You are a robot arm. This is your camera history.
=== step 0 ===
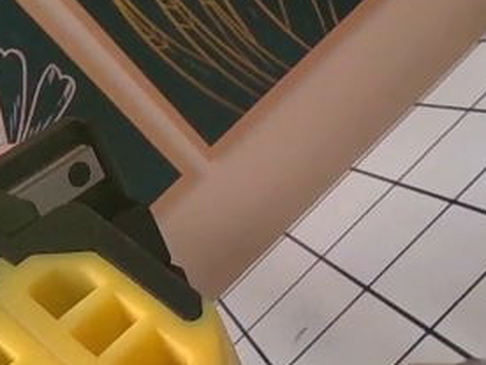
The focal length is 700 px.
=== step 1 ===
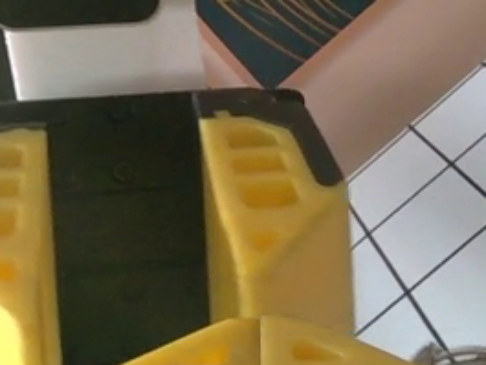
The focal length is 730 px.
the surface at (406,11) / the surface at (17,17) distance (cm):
66.2
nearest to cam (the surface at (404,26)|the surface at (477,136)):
surface at (477,136)
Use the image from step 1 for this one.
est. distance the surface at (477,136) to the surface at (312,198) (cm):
57.8
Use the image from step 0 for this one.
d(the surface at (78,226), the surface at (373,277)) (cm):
45.0
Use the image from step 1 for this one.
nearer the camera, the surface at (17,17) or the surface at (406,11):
surface at (17,17)
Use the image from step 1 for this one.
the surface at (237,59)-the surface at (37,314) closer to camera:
surface at (37,314)
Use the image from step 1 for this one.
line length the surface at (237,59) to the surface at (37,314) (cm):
67.6
